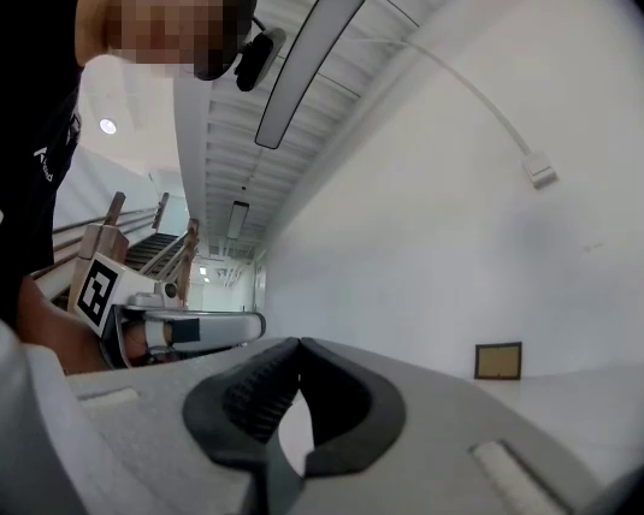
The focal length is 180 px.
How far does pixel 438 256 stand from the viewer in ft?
2.465

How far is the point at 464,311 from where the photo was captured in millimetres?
612

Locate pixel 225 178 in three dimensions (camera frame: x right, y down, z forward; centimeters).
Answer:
(-164.7, -136.6, 269.1)

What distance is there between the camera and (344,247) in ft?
4.772

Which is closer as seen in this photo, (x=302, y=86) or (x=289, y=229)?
(x=302, y=86)

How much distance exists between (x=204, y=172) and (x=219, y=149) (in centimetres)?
43.2

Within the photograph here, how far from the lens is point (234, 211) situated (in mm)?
3058

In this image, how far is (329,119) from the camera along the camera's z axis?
1.786 m

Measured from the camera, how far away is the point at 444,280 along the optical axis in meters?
0.709

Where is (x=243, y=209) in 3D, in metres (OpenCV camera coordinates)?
(-1.421, -0.868, 3.039)

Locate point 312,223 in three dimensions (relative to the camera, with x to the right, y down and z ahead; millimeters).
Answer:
(-110, -406, 2112)

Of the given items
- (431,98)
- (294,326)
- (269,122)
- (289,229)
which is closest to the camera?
(431,98)

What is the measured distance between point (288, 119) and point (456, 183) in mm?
1357

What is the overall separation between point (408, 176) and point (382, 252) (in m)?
0.470

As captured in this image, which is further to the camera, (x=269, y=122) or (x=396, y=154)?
(x=269, y=122)

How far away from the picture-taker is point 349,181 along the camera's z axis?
1504 mm

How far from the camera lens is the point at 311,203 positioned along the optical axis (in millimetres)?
2226

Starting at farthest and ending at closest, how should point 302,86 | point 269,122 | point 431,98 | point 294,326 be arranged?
point 294,326 > point 269,122 > point 302,86 > point 431,98

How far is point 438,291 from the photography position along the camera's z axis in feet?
2.385

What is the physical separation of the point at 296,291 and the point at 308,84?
2.096 meters

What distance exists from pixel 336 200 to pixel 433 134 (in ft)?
3.300

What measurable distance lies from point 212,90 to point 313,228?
74.07 inches

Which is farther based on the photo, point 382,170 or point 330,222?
point 330,222
